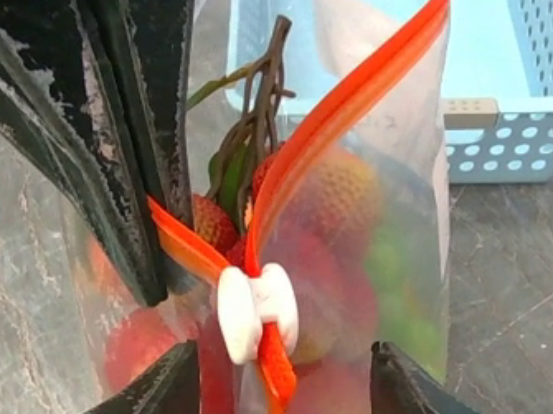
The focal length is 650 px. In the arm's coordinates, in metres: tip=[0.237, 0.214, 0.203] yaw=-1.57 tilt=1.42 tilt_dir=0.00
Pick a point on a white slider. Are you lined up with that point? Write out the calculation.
White slider: pixel (246, 301)
Spot straight below the gripper: (284, 350)
Gap right in the picture ≈ -0.004 m
Gap up in the picture ≈ -0.014 m (measured in the arm's xy plane; from this camera angle, the point appears above the landing spot)
Picture right, in the arm's axes = (cos(yaw), sin(yaw)) = (cos(-1.57), sin(-1.57)) = (0.001, -1.000)
Picture up, in the arm's axes = (-sin(yaw), cos(yaw)) = (1.000, 0.001)
Move = gap right × picture right + gap up × picture up = -0.004 × (0.001, -1.000) + (-0.014) × (1.000, 0.001) = (-0.014, 0.004) m
New position = tip + move = (0.237, 0.214) + (-0.014, 0.004) = (0.223, 0.218) m
Length of the move = √((-0.014)² + 0.004²) = 0.015 m
Lined up (within 0.02 m)? 0.015 < 0.02, so yes
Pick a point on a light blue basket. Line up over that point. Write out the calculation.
Light blue basket: pixel (529, 81)
Spot straight below the gripper: (284, 350)
Gap right in the picture ≈ 0.166 m
Gap up in the picture ≈ 0.279 m
Picture right, in the arm's axes = (cos(yaw), sin(yaw)) = (cos(-1.57), sin(-1.57)) = (0.001, -1.000)
Picture up, in the arm's axes = (-sin(yaw), cos(yaw)) = (1.000, 0.001)
Move = gap right × picture right + gap up × picture up = 0.166 × (0.001, -1.000) + 0.279 × (1.000, 0.001) = (0.279, -0.166) m
New position = tip + move = (0.237, 0.214) + (0.279, -0.166) = (0.516, 0.048) m
Length of the move = √(0.279² + (-0.166)²) = 0.325 m
Lined up already (within 0.02 m)? 0.325 ≥ 0.02, so no
